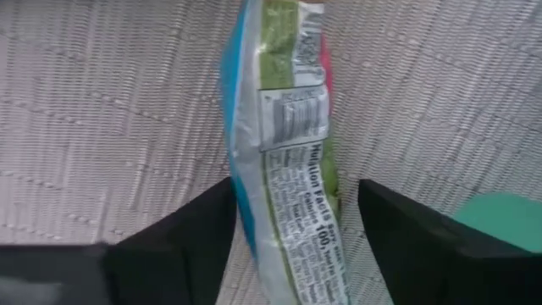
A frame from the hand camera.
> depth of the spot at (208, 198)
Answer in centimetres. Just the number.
9
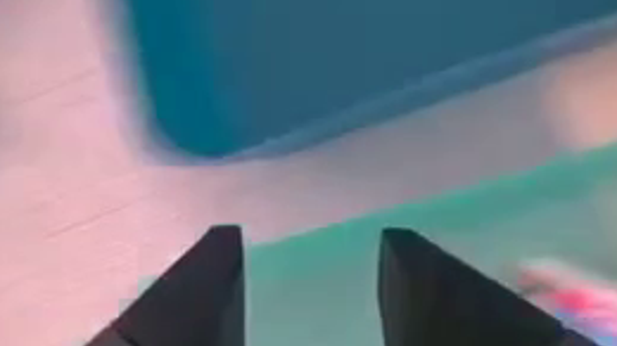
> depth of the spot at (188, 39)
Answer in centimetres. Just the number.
28
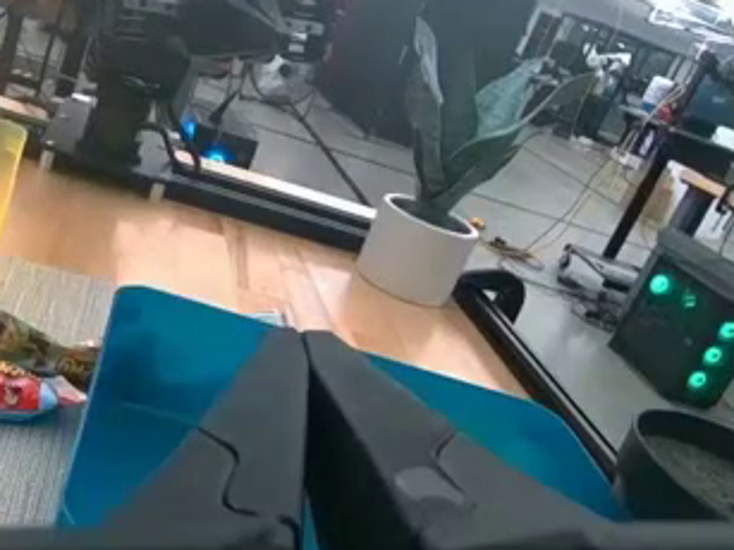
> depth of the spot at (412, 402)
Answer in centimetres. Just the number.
8
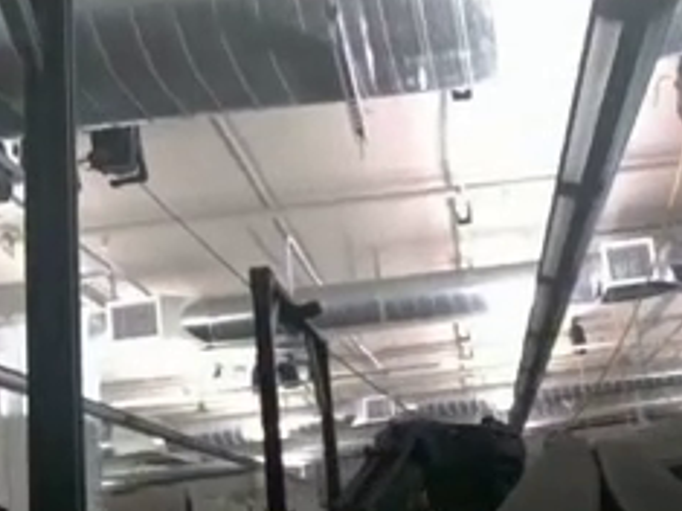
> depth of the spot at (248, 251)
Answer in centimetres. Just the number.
465
